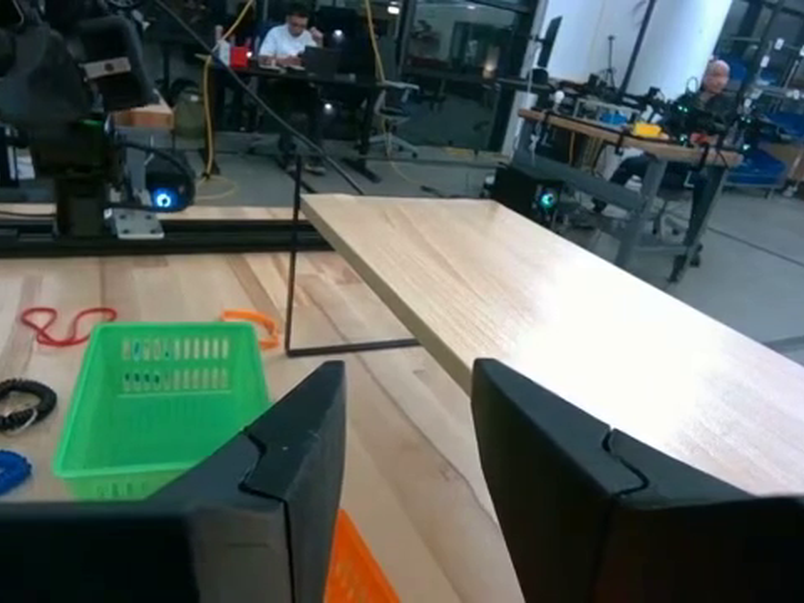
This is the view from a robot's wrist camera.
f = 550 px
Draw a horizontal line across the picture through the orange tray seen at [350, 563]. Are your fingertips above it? Yes.
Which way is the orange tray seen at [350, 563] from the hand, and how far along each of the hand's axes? To bring the fingertips to the orange tray seen at [350, 563], the gripper must move 19 millimeters left, 150 millimeters down and 99 millimeters forward.
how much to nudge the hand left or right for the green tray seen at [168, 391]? The arm's lateral step to align the jaws with the green tray seen at [168, 391] is 164 millimeters left.
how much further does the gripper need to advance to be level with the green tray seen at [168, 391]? The approach-axis offset between the TCP and the green tray seen at [168, 391] is 268 millimeters.
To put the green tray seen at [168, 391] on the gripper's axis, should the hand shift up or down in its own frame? To aim directly at the green tray seen at [168, 391], the end effector must shift, in its own frame, down.
